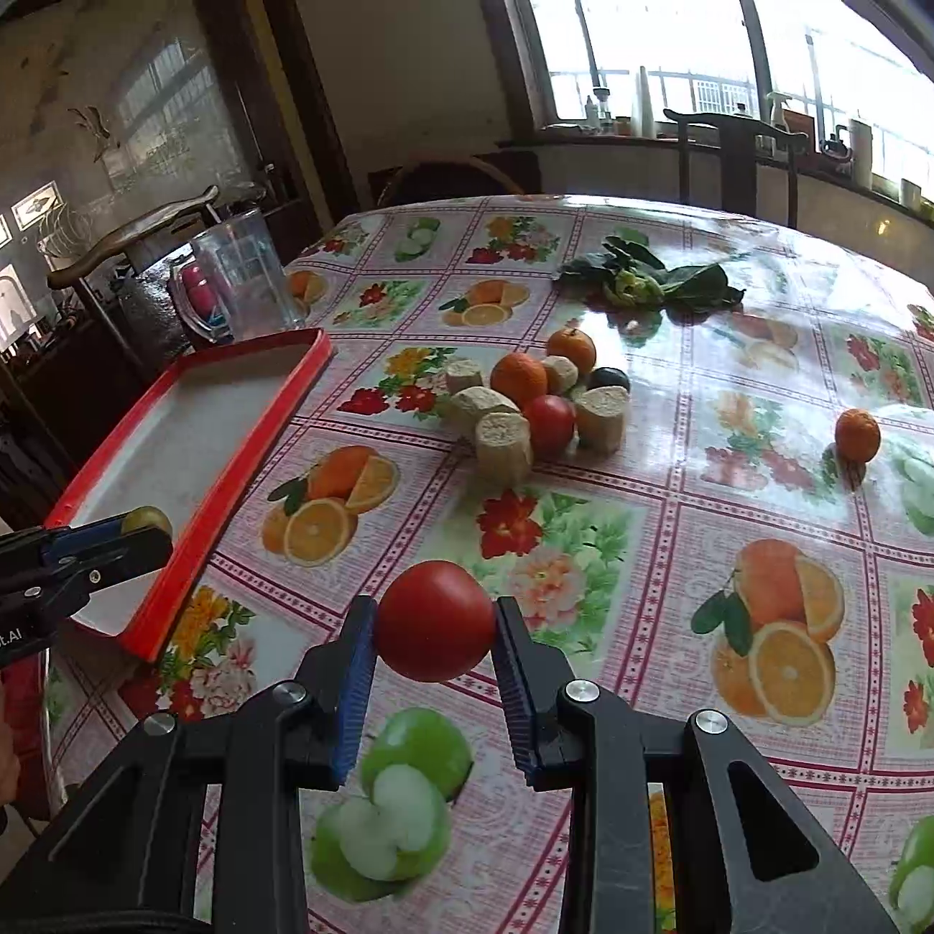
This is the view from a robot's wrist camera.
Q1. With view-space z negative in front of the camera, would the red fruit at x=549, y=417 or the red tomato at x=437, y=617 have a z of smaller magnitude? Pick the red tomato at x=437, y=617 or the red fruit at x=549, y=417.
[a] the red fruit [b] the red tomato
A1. b

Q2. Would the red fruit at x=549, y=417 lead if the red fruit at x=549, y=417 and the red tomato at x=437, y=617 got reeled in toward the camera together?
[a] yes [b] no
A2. b

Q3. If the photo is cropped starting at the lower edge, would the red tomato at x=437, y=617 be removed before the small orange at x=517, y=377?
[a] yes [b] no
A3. a

